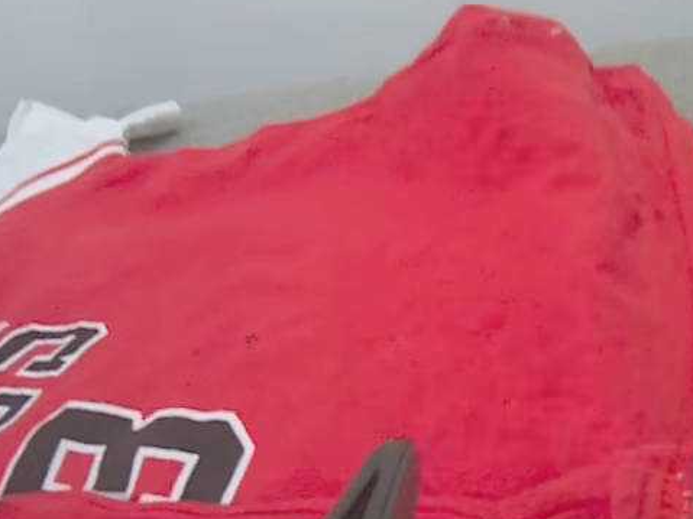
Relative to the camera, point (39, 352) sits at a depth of 0.282 m.
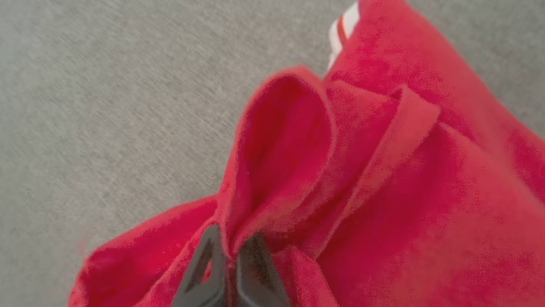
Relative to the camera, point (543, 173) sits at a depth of 0.107 m.
